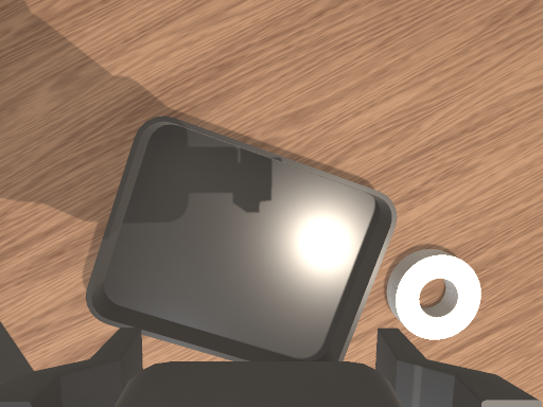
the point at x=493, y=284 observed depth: 33.0 centimeters
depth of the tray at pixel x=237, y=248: 30.6 centimeters
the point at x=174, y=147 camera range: 29.3 centimeters
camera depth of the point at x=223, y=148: 29.6 centimeters
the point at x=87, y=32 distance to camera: 28.1 centimeters
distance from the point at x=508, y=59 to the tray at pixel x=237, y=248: 26.1 centimeters
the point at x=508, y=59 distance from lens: 30.7 centimeters
